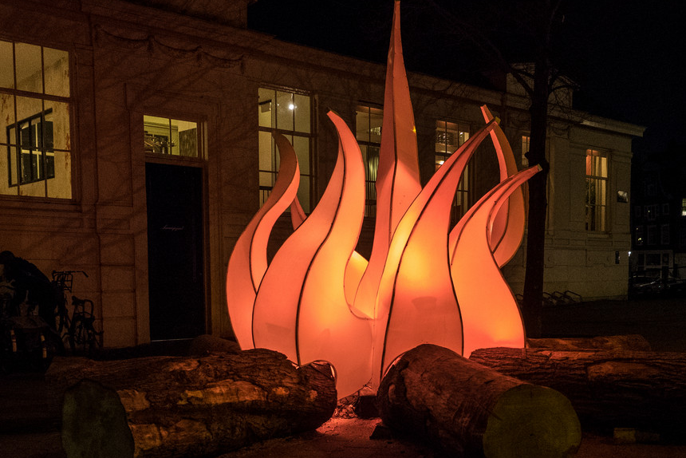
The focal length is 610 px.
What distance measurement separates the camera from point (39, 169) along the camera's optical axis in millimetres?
9028

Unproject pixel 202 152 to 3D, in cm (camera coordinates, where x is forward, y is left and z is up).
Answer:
(1039, 241, 130)

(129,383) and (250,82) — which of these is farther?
(250,82)

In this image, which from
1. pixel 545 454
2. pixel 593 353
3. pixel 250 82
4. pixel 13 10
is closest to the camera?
pixel 545 454

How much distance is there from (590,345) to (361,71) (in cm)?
846

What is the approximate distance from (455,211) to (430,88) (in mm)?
2986

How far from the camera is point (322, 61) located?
12.0m

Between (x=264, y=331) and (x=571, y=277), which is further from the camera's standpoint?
(x=571, y=277)

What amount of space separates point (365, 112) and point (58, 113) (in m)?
6.31

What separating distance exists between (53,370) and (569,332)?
864 centimetres

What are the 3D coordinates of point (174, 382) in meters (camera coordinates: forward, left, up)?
(3.94, 1.11, -1.01)

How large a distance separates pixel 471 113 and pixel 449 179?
34.9 feet

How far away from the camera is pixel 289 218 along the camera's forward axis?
37.5ft

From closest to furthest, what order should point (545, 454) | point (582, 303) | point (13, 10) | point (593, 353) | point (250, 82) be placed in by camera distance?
point (545, 454), point (593, 353), point (13, 10), point (250, 82), point (582, 303)

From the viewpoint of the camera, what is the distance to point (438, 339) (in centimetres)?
503

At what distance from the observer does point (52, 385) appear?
4781mm

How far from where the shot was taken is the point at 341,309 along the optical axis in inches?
203

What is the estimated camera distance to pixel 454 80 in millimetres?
13917

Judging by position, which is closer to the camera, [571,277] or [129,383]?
[129,383]

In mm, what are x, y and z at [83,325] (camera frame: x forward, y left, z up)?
(8493, 3685, -1363)

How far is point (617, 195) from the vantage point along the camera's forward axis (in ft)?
61.9

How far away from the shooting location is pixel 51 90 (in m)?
9.08

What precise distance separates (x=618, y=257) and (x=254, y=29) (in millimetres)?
13433
